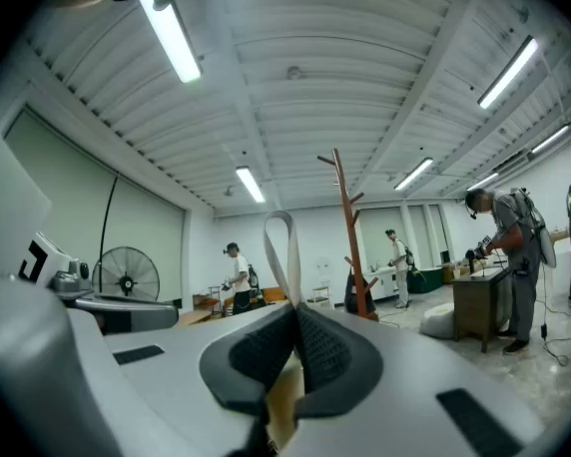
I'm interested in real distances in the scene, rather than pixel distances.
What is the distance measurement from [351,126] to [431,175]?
3.43 m

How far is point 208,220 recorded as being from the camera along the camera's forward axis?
177.89 inches

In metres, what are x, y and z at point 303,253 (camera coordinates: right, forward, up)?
(0.568, 4.624, -0.791)

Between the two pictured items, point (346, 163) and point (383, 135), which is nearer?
point (383, 135)

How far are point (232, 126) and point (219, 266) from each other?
3.93 m

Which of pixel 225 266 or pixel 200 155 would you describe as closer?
pixel 200 155

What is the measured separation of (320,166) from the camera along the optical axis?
10.540 feet

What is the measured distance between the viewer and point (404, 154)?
2.65m

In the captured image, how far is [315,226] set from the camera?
482.6cm

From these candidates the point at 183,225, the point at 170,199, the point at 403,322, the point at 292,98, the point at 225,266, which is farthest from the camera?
the point at 225,266

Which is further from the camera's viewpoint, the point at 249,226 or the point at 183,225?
the point at 249,226

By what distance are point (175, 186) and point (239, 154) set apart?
1.89 m

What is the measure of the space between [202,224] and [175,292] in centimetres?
201.8

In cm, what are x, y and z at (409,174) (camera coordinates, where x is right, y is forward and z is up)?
(290.0, 281.4, 130.3)

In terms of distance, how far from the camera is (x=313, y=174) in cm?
350.5

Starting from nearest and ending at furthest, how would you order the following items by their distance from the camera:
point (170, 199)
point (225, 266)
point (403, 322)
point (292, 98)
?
point (292, 98), point (403, 322), point (170, 199), point (225, 266)

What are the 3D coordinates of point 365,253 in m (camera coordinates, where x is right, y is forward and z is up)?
(2.662, 4.610, -0.849)

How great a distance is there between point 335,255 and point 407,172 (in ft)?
10.68

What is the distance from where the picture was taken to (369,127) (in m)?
2.10

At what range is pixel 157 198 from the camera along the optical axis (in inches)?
114.73

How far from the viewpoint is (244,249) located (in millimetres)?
4672

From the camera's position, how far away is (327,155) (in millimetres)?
2848

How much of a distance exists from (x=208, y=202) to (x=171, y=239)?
162.6 cm
